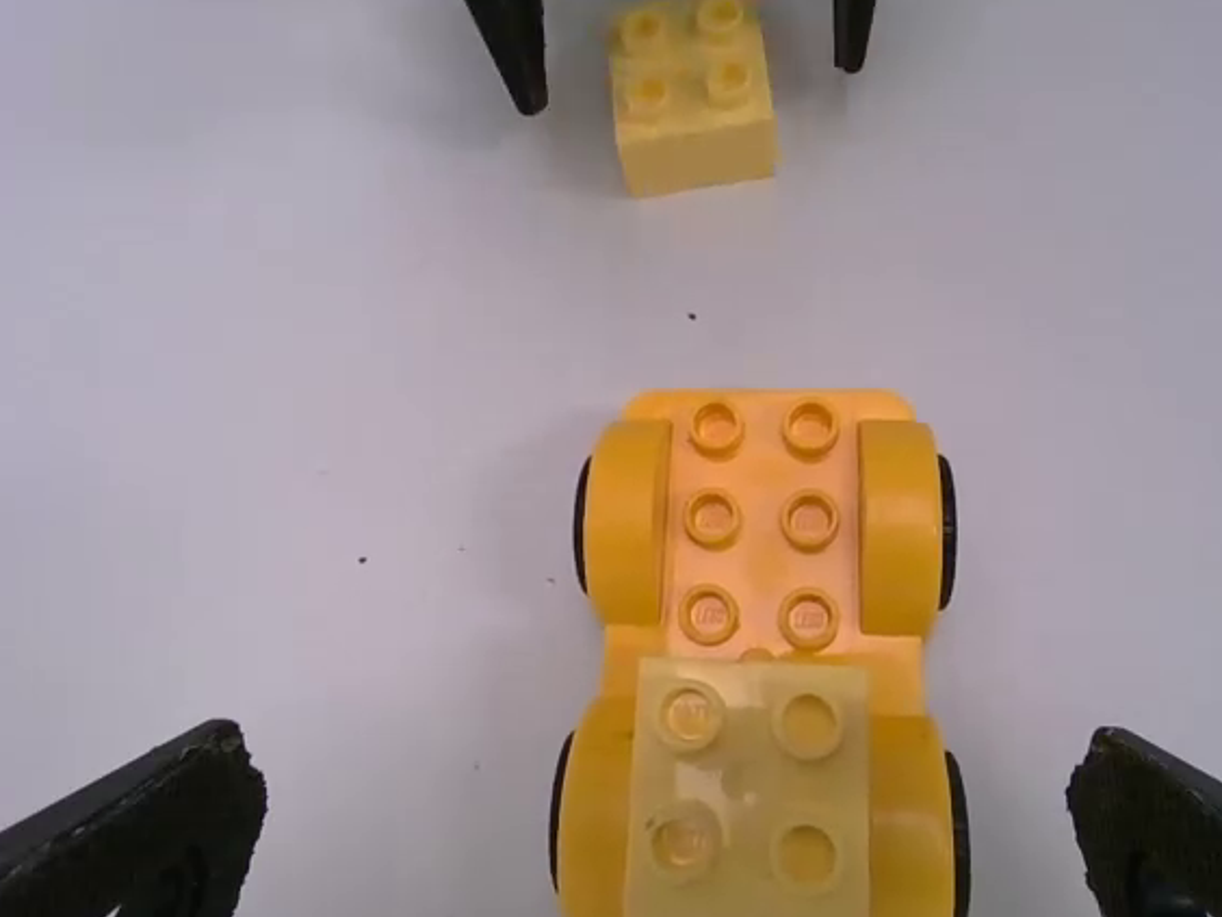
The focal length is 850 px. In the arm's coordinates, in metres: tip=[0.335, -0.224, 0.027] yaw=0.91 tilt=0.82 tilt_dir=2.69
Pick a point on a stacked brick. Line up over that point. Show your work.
Stacked brick: pixel (746, 881)
Going straight down, the gripper lands at: (695, 771)
Gap right in the image ~ 0.005 m
Gap up in the image ~ -0.014 m
Image right, in the arm's axes = (cos(yaw), sin(yaw)) = (cos(0.91), sin(0.91)) = (0.614, 0.790)
Image up, in the arm's axes = (-sin(yaw), cos(yaw)) = (-0.790, 0.614)
Move = gap right * image right + gap up * image up = 0.005 * (0.614, 0.790) + (-0.014) * (-0.790, 0.614) = (0.014, -0.005) m
New position = tip + move = (0.335, -0.224) + (0.014, -0.005) = (0.349, -0.229) m
Length of the move = sqrt(0.014**2 + (-0.005)**2) = 0.015 m
Lined up before the move (within 0.02 m)? 0.015 < 0.02, so yes
